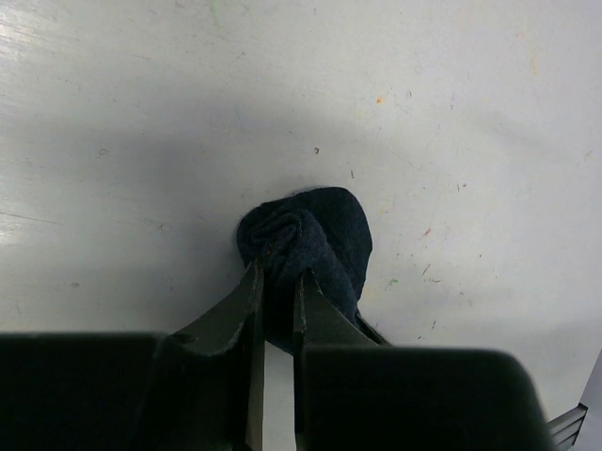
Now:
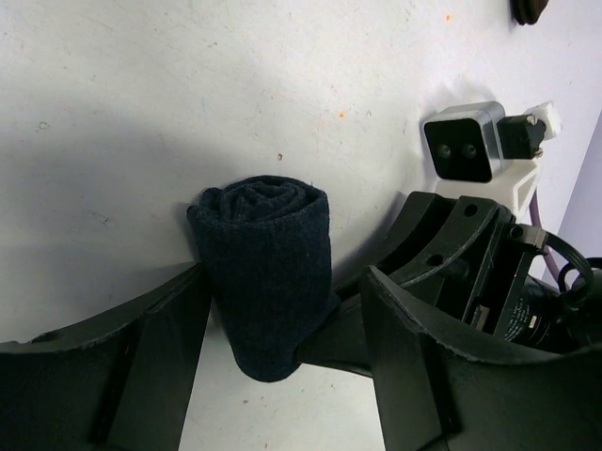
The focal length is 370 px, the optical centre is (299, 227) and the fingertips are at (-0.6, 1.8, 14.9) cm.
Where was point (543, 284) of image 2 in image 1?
out of view
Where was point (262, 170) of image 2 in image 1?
[300, 166]
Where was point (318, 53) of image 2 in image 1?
[348, 42]
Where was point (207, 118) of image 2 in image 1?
[242, 124]
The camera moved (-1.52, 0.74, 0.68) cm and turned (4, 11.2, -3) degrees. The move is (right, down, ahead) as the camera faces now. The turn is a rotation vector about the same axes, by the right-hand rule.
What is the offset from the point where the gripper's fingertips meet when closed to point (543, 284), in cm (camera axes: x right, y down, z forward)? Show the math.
In image 1: out of view, so can't triangulate
Depth by eye ≈ 22.8 cm
Right of the camera ≈ 15.2 cm
Down from the camera ≈ 3.5 cm
Offset = (right, down, depth) − fingertips = (15.2, 3.5, 22.8) − (-0.6, 1.8, 14.9) = (15.8, 1.7, 7.9) cm
Between the fingers? no
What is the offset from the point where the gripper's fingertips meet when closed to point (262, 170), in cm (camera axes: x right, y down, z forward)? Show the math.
In image 1: (300, 166)
Lens distortion: small
Corrected for the turn = (300, 166) rotated by (-4, -11.2, 3) degrees = (230, 190)
Parallax in x = 230 − 262 = -32 px
Pixels from centre = 230 − 299 = -69 px
Depth = (focal length × move right − pixels from centre × move ahead) ÷ parallax = (370 × (-1.52) − (-69) × 0.68) ÷ (-32) = (-562.4 − (-46.92)) ÷ (-32) = -515.48 ÷ (-32) = 16.1 cm
Right of the camera = (x − centre x) × depth ÷ focal length = (262 − 299) × 16.1 ÷ 370 = -1.6 cm
Down from the camera = (y − centre y) × depth ÷ focal length = (170 − 227) × 16.1 ÷ 370 = -2.5 cm
Offset = (right, down, depth) − fingertips = (-1.6, -2.5, 16.1) − (-0.6, 1.8, 14.9) = (-1.0, -4.3, 1.2) cm
Between the fingers? no
